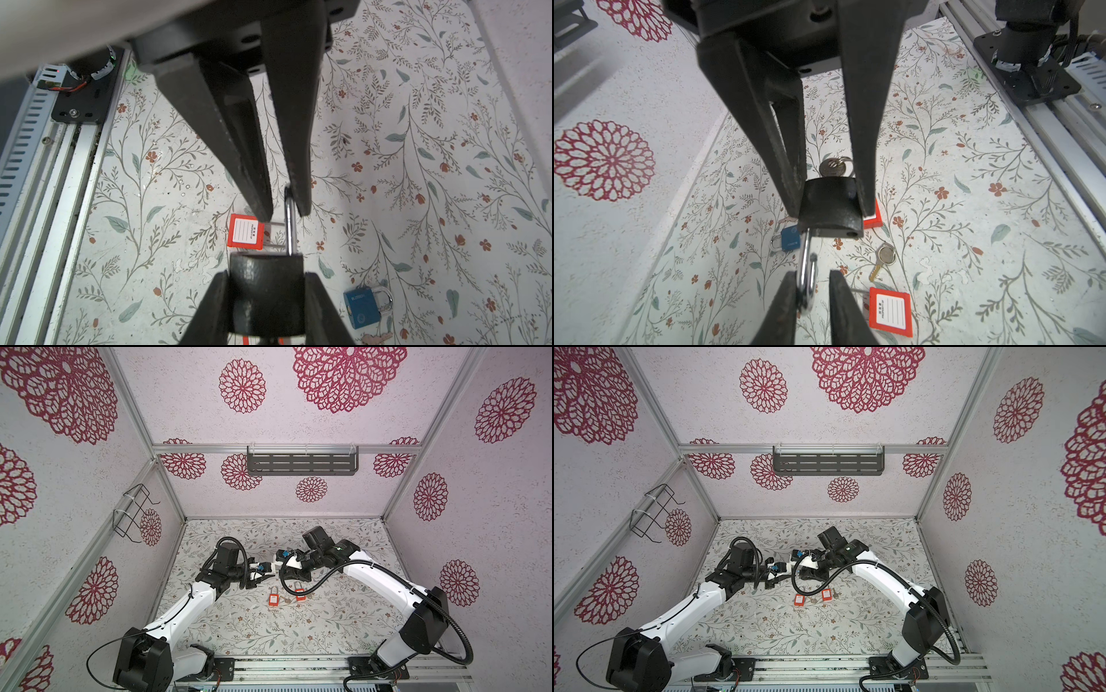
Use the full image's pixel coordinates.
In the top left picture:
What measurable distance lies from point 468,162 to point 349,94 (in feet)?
0.732

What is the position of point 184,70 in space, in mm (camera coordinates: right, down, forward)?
(-34, -35, 78)

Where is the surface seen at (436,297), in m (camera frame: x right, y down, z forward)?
(0.216, 0.157, 0.318)

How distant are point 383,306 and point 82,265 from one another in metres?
0.385

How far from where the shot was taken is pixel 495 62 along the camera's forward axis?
1.541 ft

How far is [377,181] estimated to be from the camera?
35.4 centimetres

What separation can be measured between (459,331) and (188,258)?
36.3 centimetres

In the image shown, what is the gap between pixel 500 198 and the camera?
1.228ft

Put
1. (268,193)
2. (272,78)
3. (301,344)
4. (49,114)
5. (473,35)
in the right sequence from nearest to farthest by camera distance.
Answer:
(272,78) → (268,193) → (301,344) → (49,114) → (473,35)

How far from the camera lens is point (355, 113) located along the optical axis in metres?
0.384

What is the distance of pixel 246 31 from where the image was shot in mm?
73

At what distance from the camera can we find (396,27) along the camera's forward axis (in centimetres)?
45.7

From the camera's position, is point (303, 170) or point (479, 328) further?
point (479, 328)

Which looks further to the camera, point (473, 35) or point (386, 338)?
point (473, 35)

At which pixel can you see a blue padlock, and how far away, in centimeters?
[363,306], 28.9 centimeters

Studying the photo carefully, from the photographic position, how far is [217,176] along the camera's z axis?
321 mm

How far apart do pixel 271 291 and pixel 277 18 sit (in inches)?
3.68

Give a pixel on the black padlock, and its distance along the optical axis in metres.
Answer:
[266,296], 0.091 metres

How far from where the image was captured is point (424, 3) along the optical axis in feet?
1.603
